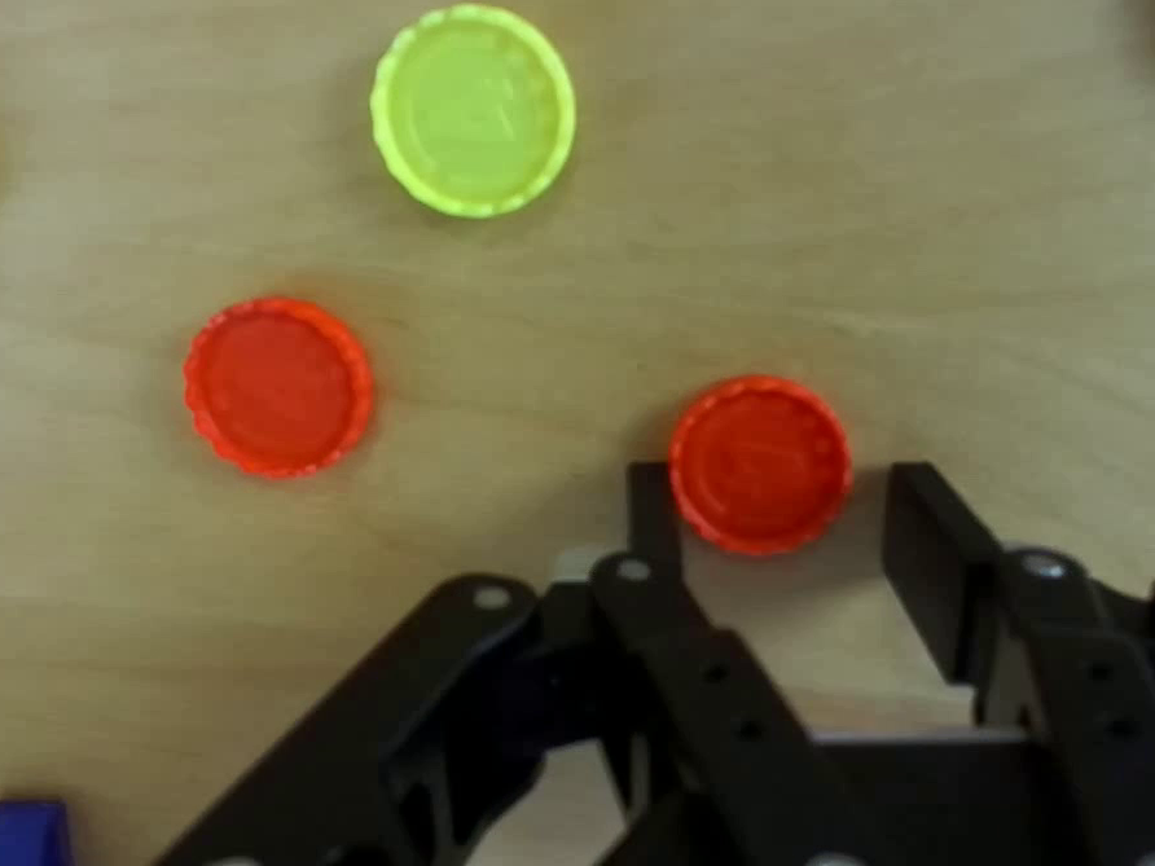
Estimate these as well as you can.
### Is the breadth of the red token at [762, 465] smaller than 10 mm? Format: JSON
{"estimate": false}

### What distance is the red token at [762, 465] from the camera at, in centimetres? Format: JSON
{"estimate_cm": 16.7}

